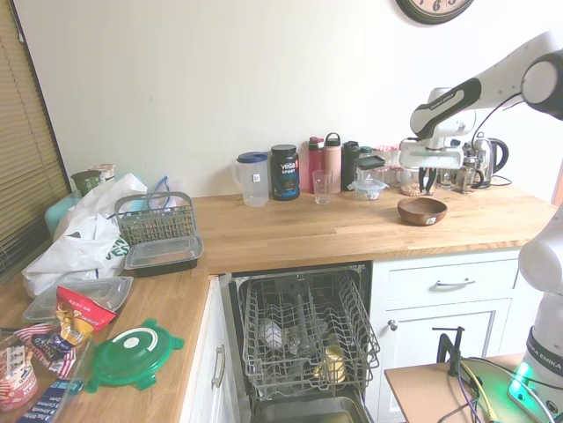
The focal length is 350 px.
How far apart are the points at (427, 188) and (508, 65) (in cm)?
52.7
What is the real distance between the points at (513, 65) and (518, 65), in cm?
1.3
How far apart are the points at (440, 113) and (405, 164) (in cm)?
27.8
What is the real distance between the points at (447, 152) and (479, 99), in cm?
33.5
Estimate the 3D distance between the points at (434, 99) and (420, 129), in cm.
14.6
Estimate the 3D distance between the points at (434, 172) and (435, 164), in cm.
3.2
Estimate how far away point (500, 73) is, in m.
0.758
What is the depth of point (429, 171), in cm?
118.2
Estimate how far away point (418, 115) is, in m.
0.993
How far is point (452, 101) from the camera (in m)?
0.875
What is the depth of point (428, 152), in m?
1.136
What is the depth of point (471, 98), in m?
0.825
